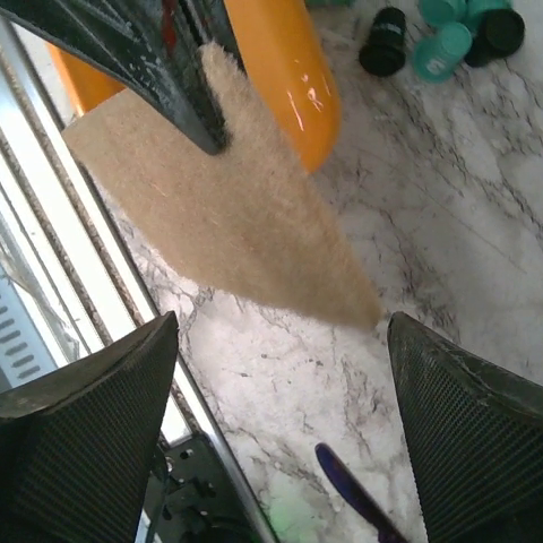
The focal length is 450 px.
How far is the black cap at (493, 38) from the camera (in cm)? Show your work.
Physical size ≈ 3.2 cm
Edges: (478, 32), (517, 50)
Size in the image = √((517 − 478)² + (50 − 32)²) = 43 px
Distance from the camera = focal length × physical size / size in the image = 450 × 3.2 / 43 = 33.5 cm
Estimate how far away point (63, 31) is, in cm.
11.4
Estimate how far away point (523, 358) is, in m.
0.39
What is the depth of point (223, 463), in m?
0.37
